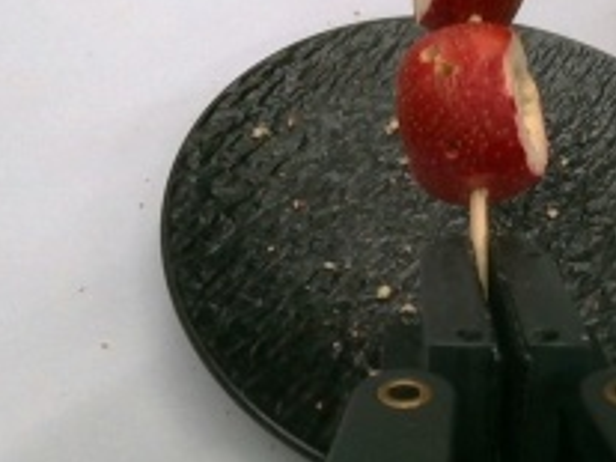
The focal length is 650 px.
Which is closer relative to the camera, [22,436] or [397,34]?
[22,436]

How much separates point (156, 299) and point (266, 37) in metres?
0.144

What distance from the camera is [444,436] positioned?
6.2 cm

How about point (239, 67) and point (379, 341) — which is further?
point (239, 67)

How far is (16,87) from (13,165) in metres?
0.044

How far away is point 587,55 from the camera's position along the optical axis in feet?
0.862

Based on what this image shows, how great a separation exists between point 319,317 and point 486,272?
0.107 meters

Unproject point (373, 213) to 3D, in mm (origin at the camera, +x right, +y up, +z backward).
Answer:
(24, 6, -227)

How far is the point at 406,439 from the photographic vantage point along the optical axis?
0.205 feet

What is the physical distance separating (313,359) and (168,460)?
0.049 meters

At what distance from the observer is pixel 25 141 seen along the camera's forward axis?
267 millimetres

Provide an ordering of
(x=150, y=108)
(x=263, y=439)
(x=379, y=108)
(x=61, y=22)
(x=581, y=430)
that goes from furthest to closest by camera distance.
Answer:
(x=61, y=22)
(x=150, y=108)
(x=379, y=108)
(x=263, y=439)
(x=581, y=430)

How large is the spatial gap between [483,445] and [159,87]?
0.240 metres

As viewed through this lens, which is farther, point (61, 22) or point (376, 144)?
point (61, 22)

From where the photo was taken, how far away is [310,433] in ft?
0.542

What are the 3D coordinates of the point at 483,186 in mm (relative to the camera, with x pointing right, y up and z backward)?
(27, 7, -96)

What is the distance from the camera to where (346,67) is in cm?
26.5

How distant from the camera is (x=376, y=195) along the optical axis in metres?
0.232

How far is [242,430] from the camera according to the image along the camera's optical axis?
190 millimetres

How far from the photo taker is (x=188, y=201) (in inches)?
8.56

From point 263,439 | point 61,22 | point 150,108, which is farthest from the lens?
point 61,22

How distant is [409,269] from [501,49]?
0.127 m

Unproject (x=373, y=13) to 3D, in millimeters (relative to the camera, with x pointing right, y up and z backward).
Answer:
(33, 106, -318)
